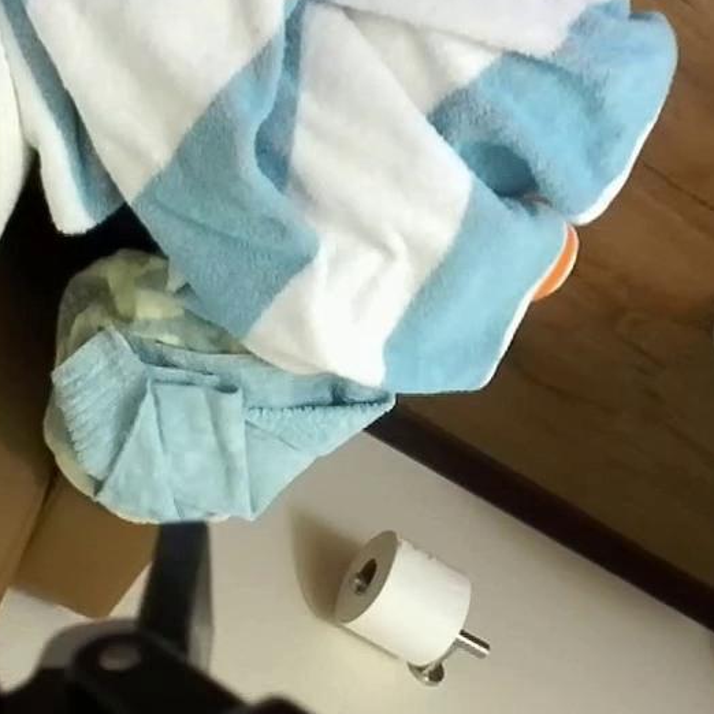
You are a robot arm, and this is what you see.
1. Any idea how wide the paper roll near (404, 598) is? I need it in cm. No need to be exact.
approximately 14 cm
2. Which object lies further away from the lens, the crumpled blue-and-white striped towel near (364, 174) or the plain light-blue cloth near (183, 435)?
the plain light-blue cloth
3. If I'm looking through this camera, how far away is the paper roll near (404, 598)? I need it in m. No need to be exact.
approximately 1.07 m
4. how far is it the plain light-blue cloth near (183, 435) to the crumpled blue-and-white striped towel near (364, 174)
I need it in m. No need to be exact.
approximately 0.23 m
